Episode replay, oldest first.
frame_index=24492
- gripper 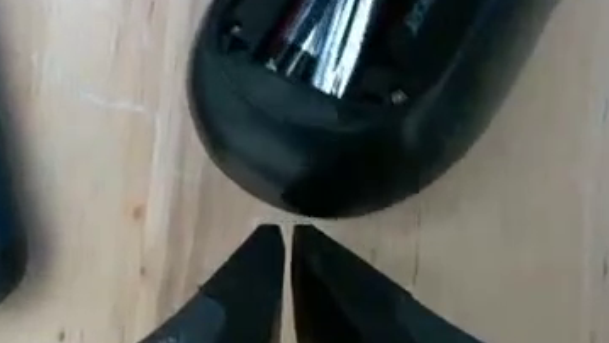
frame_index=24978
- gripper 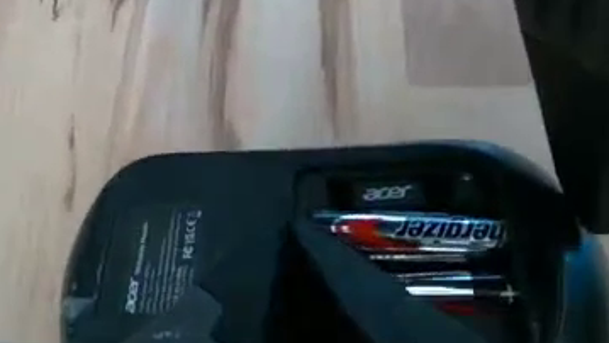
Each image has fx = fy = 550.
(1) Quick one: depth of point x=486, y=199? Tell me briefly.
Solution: About 11.2 cm.
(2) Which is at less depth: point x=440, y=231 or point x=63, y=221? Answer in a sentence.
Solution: It looks like point x=440, y=231 is nearer.
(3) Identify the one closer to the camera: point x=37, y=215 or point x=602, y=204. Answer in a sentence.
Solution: Point x=602, y=204 is nearer.
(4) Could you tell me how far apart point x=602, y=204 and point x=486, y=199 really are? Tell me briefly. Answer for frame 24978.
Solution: Close to 1.9 cm.
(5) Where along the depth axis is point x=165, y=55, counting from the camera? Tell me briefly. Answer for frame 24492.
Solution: Around 14.9 cm.
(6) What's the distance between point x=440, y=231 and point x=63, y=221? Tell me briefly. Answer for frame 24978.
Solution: Straight line: 9.9 cm.
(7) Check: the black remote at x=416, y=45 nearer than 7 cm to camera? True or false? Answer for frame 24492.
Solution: False.
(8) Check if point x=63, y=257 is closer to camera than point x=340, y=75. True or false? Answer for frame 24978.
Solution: True.
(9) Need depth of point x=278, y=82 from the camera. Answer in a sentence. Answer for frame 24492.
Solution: The camera is 10.1 cm from point x=278, y=82.
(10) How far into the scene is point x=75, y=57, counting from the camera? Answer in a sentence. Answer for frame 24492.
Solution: The camera is 15.8 cm from point x=75, y=57.
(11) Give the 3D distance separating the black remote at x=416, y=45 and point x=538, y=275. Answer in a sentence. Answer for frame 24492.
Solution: The distance is about 5.3 cm.
